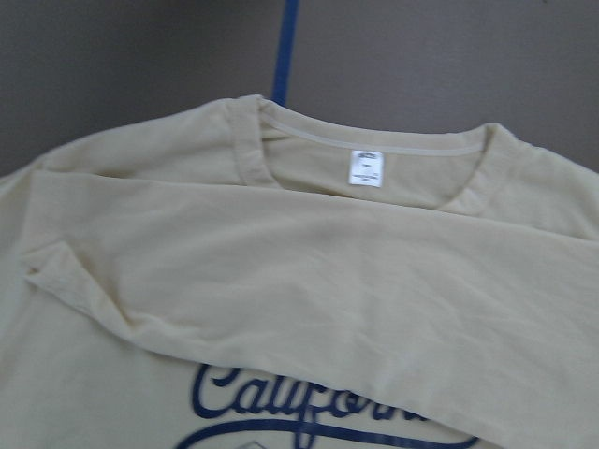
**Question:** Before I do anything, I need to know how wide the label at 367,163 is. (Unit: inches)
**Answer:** About 0.8 in, judging by the image.

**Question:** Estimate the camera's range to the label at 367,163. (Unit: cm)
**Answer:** 29.3 cm, roughly.

